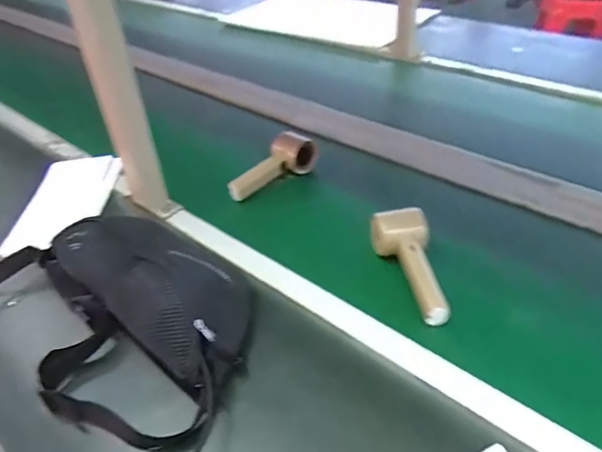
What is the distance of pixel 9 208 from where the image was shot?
1.078 metres

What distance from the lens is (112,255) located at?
59.9cm

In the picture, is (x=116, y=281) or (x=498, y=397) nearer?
(x=498, y=397)

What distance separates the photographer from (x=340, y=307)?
0.535m

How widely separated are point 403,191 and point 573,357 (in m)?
0.306

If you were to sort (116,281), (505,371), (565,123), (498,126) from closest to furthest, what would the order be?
1. (116,281)
2. (505,371)
3. (565,123)
4. (498,126)

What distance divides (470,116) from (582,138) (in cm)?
26.7

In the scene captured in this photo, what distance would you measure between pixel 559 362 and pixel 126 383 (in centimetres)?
51.0

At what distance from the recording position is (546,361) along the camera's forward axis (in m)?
0.578

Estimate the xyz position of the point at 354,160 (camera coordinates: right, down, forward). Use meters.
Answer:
(0.088, -0.106, 0.754)

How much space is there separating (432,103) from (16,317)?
1.026 m

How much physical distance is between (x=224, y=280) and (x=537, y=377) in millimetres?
412

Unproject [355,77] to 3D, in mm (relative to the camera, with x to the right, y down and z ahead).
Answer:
(142, -385, 1192)

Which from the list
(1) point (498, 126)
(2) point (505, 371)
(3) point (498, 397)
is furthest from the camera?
(1) point (498, 126)

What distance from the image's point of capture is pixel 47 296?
59.1cm

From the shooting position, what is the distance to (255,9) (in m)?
1.431

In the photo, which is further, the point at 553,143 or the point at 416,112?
the point at 416,112

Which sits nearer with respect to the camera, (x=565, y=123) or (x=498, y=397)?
(x=498, y=397)

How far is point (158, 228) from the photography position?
0.571m

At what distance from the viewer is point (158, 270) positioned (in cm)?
49.9

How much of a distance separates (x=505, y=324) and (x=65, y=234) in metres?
0.554

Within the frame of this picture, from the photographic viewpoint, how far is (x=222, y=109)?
102.7 centimetres

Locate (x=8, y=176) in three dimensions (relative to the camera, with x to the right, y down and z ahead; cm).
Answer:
(-66.1, -11.2, 103.1)
